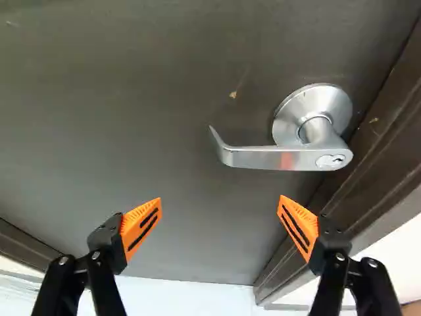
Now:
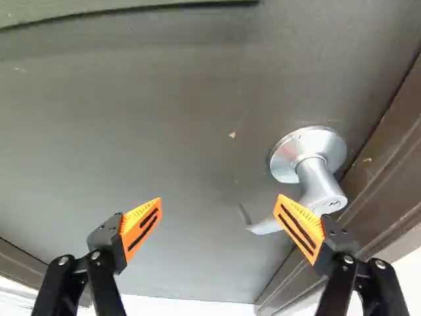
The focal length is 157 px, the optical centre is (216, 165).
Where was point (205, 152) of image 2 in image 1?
[204, 115]
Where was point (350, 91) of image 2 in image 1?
[357, 41]
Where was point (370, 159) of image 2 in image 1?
[376, 119]
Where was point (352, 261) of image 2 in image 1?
on the gripper
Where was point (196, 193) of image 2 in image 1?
[195, 164]
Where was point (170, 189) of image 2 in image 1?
[169, 160]
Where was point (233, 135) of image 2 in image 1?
[233, 95]
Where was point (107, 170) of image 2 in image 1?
[104, 139]
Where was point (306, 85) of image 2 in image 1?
[312, 33]
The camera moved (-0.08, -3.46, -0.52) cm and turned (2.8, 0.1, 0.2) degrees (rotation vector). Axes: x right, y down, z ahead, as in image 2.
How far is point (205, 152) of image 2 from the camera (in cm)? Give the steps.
In image 1: (204, 115)
Lens distortion: small
Corrected for the turn = (204, 115) rotated by (-2.8, -0.1, -0.2) degrees = (204, 123)
Disparity in y = 123 - 152 = -29 px
Pixels from centre = 123 - 165 = -42 px
Depth = (focal length * move down - pixels from centre * move ahead) / disparity = (157 * (-3.46) - (-42) * (-0.52)) / (-29) = (-543.22 - 21.84) / (-29) = -565.06 / (-29) = 19.5 cm
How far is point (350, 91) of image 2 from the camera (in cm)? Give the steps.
In image 1: (357, 41)
Lens distortion: too large to triangulate
Depth by eye ≈ 14.6 cm
